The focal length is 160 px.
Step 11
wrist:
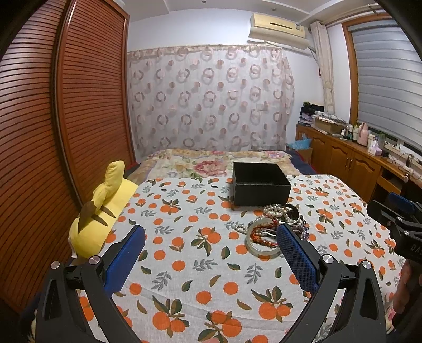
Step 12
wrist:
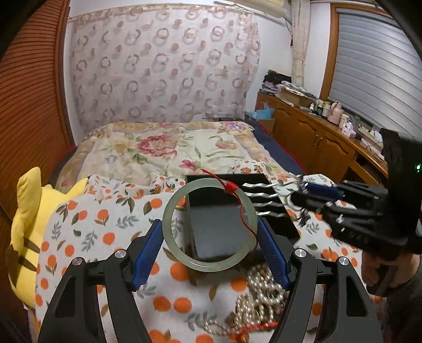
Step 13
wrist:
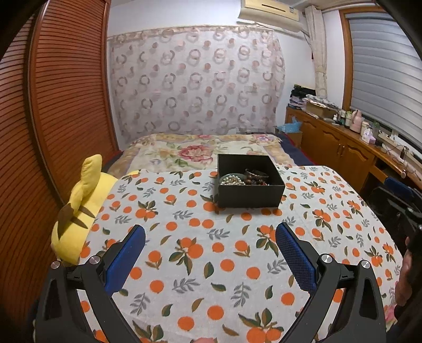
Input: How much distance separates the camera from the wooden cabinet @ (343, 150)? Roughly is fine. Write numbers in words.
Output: One thousand one hundred forty millimetres
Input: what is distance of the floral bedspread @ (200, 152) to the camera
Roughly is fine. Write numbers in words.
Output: One thousand one hundred ninety-four millimetres
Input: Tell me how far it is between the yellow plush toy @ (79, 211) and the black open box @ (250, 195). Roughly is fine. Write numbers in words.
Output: Five hundred twenty-two millimetres
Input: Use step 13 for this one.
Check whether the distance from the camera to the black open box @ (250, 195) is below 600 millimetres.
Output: Yes
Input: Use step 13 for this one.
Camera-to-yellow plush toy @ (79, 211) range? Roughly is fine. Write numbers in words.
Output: Three hundred ninety-seven millimetres
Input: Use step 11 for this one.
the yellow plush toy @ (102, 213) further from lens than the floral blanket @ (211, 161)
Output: No
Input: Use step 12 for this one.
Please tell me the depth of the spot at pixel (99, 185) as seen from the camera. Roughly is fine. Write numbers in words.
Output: Four hundred eighty-three millimetres
